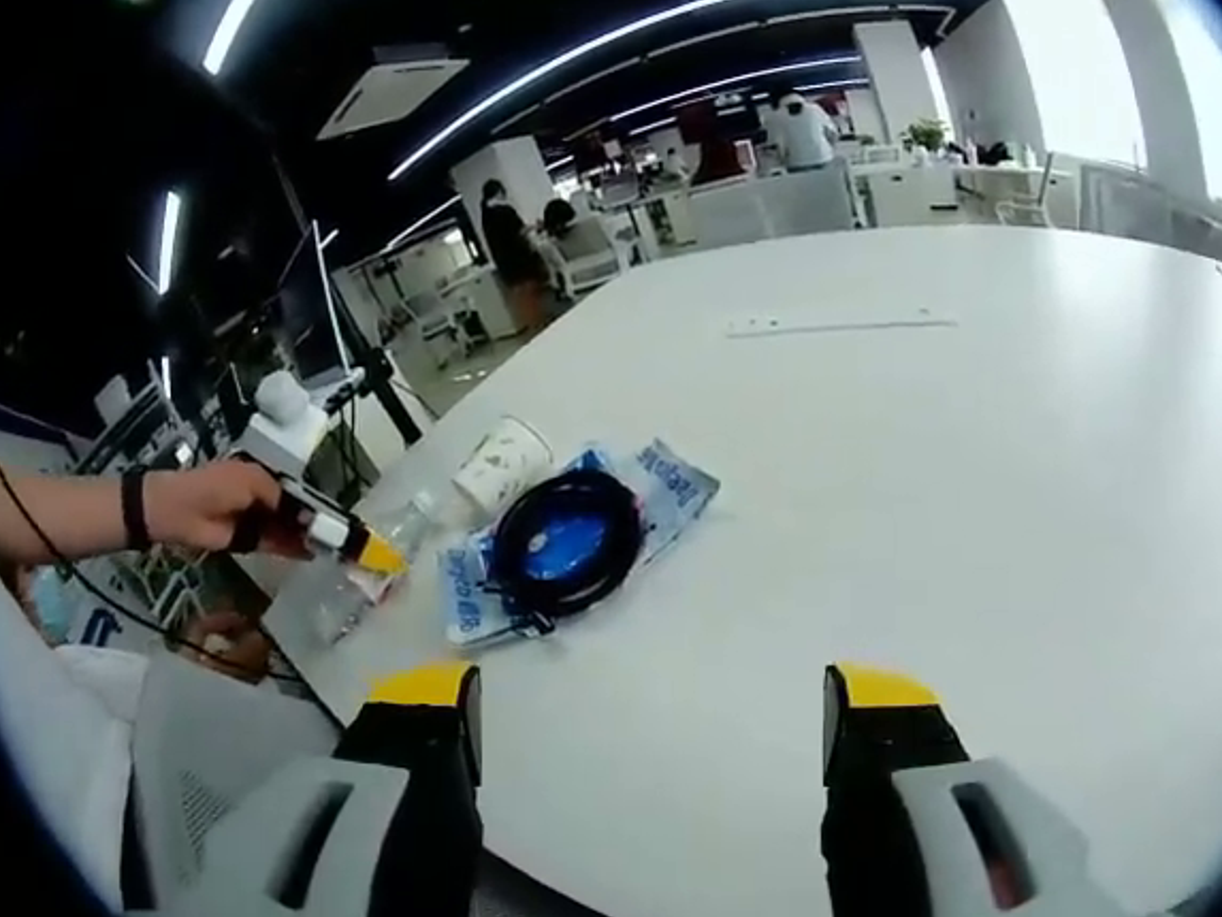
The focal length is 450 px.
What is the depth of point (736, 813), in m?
0.15
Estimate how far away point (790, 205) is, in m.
1.01
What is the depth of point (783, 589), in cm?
24.6
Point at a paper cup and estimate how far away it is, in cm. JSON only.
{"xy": [512, 459], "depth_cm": 38.8}
